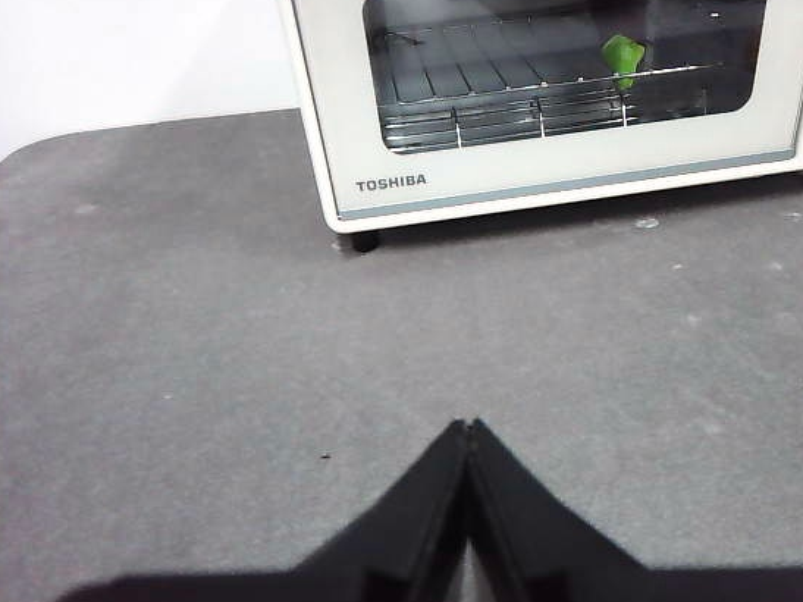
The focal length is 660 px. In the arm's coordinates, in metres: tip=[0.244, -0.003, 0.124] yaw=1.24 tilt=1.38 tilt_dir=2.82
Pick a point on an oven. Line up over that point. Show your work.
Oven: pixel (573, 87)
Going straight down, the gripper lands: below the picture
Error right in the picture: about 0.063 m
Error up in the picture: about 0.318 m
Picture right, in the arm's axes = (cos(yaw), sin(yaw)) = (cos(1.24), sin(1.24)) = (0.325, 0.946)
Picture up, in the arm's axes = (-sin(yaw), cos(yaw)) = (-0.946, 0.325)
Move = error right * picture right + error up * picture up = 0.063 * (0.325, 0.946) + 0.318 * (-0.946, 0.325) = (-0.280, 0.163) m
Target = tip + move = (0.244, -0.003) + (-0.280, 0.163) = (-0.036, 0.160) m
Distance to move = sqrt((-0.280)^2 + 0.163^2) = 0.324 m
Lined up to begin with (within 0.02 m)? 0.324 >= 0.02, so no
